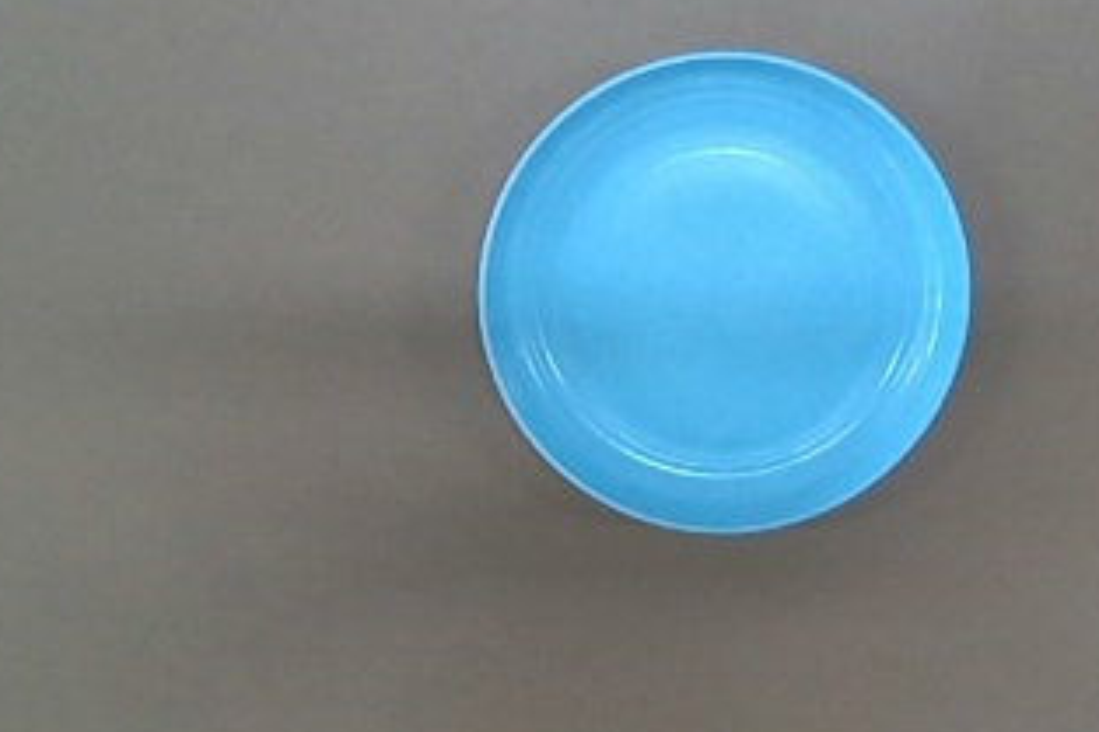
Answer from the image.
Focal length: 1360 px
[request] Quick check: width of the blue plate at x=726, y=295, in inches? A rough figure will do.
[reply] Around 8 in.
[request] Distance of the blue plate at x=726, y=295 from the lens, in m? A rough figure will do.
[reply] Around 0.56 m.
